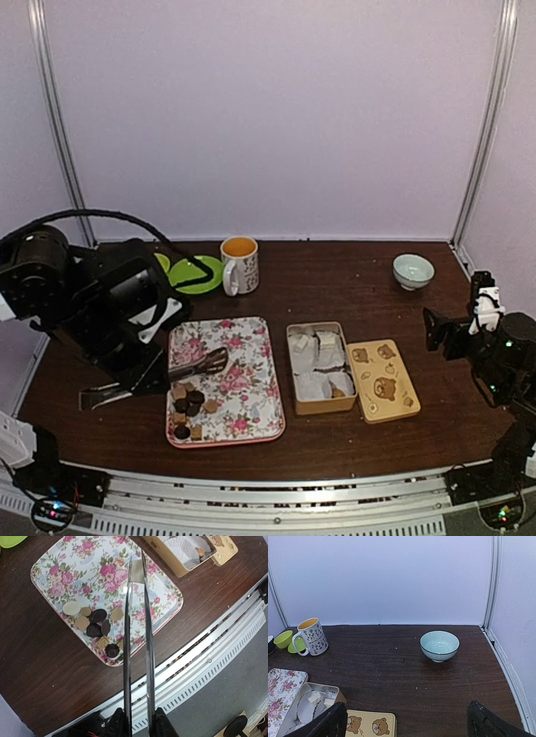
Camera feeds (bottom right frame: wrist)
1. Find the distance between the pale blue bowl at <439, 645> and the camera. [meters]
0.420m
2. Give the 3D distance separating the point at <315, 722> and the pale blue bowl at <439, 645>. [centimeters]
39.3cm
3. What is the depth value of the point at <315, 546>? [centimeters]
47.1cm
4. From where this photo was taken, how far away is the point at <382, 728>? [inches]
9.2in
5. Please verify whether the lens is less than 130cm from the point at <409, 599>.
Yes
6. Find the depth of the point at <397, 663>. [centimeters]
40.9cm
